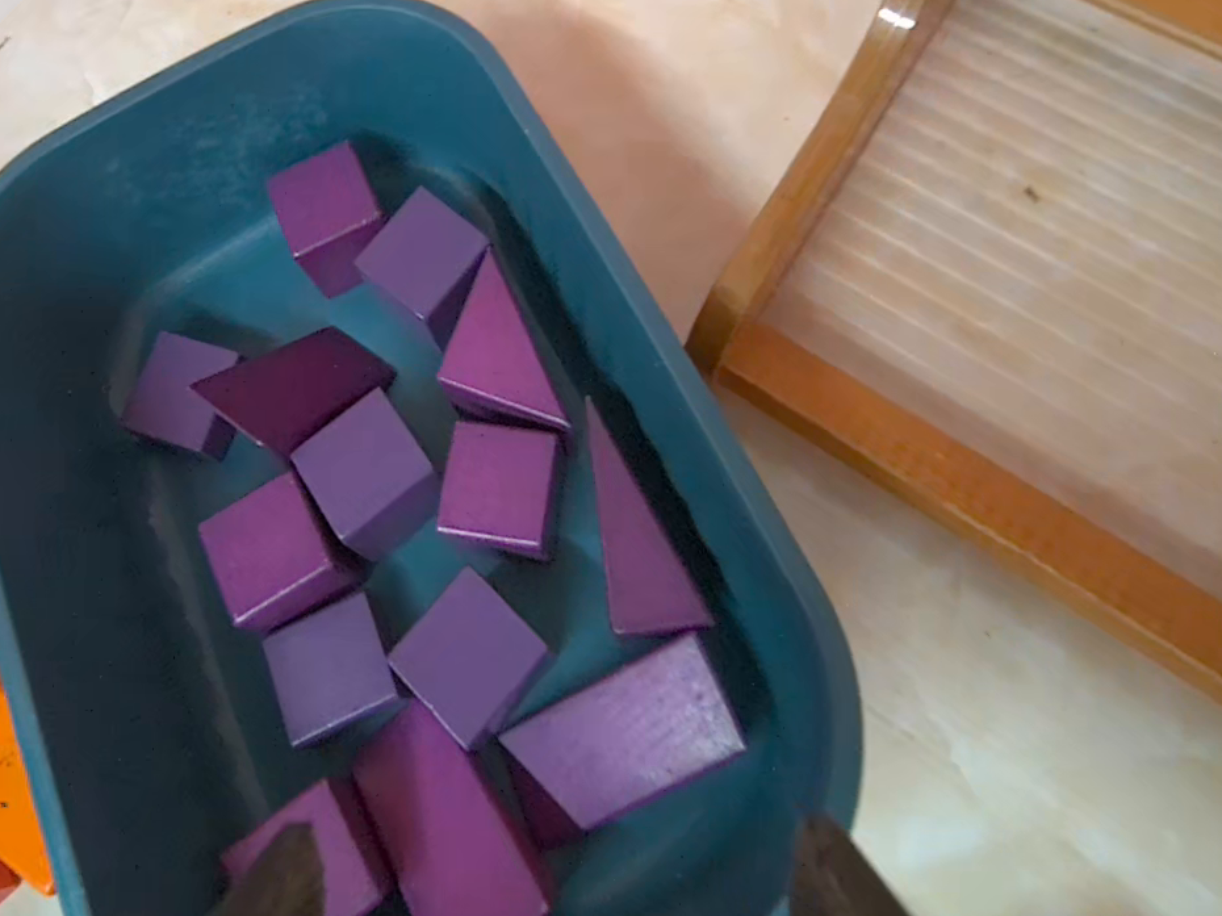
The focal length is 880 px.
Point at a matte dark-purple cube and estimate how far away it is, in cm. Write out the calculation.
Position in the image: (325, 204)
Endpoints: (286, 241), (376, 203)
Size in the image = √((376 − 286)² + (241 − 203)²) = 98 px
True size ≈ 2.9 cm
Depth = focal length × true size ÷ size in the image = 880 × 2.9 ÷ 98 = 26.0 cm
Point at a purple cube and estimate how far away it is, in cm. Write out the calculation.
Position in the image: (475, 882)
Endpoints: (392, 870), (508, 816)
Size in the image = √((508 − 392)² + (870 − 816)²) = 128 px
True size ≈ 3.1 cm
Depth = focal length × true size ÷ size in the image = 880 × 3.1 ÷ 128 = 21.3 cm
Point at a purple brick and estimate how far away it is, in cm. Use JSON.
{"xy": [281, 394], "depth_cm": 25.2}
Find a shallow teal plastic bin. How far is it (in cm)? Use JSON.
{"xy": [114, 242], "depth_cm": 27.1}
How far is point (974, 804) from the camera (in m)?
0.227
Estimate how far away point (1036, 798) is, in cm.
22.6
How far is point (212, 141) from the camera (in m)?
0.266
